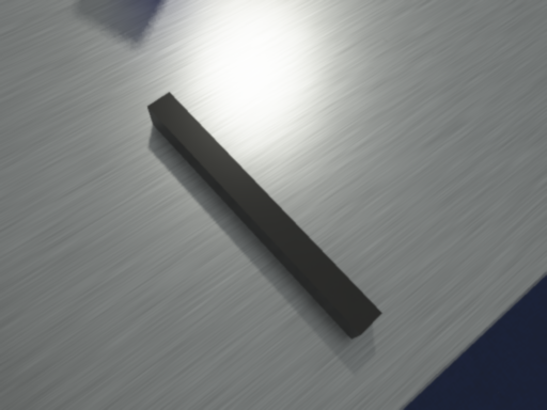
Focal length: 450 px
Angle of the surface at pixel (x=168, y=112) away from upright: 90 deg
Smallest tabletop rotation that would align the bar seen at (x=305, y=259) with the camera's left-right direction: 48 deg
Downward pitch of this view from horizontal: 67 deg
